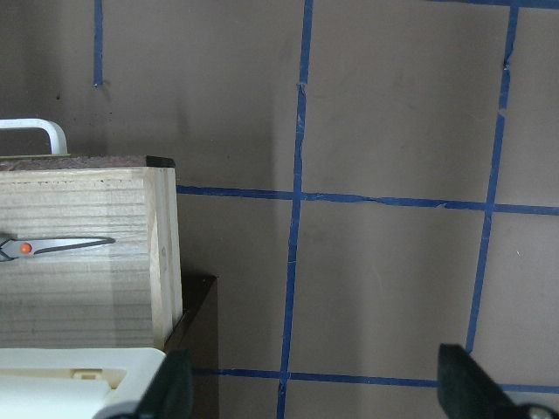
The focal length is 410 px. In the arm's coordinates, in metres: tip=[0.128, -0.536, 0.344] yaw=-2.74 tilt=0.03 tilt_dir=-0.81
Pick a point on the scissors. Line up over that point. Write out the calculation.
Scissors: at (12, 249)
Going straight down, the gripper lands at: (294, 232)
Error right in the image ~ -0.275 m
Error up in the image ~ 0.006 m (measured in the arm's xy plane; from this camera angle, the point appears below the landing spot)
Image right, in the arm's axes = (cos(yaw), sin(yaw)) = (cos(-2.74), sin(-2.74)) = (-0.920, -0.391)
Image up, in the arm's axes = (-sin(yaw), cos(yaw)) = (0.391, -0.920)
Move = error right * image right + error up * image up = -0.275 * (-0.920, -0.391) + 0.006 * (0.391, -0.920) = (0.255, 0.102) m
New position = tip + move = (0.128, -0.536) + (0.255, 0.102) = (0.383, -0.434) m
Distance to move = sqrt(0.255**2 + 0.102**2) = 0.275 m
Lined up before the move (within 0.02 m)? 0.275 >= 0.02, so no
